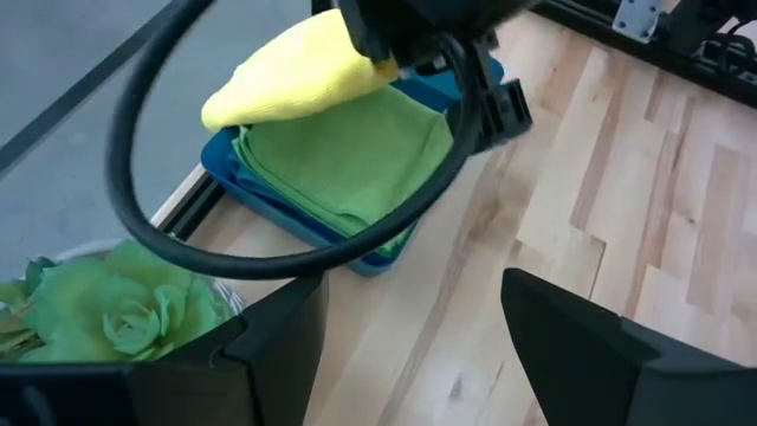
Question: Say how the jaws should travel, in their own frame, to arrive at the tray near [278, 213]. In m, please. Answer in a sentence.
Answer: You'd move 0.100 metres left, 0.055 metres down and 0.216 metres forward.

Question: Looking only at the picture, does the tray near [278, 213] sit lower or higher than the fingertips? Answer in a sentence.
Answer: The tray near [278, 213] is higher in the picture.

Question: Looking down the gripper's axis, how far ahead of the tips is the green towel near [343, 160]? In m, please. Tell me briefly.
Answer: 0.248 metres more.

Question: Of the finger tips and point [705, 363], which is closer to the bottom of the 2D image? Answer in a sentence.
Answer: Point [705, 363] is nearer the bottom of the 2D image than the finger tips.

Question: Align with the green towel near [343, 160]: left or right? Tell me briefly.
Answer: Hmm, left.

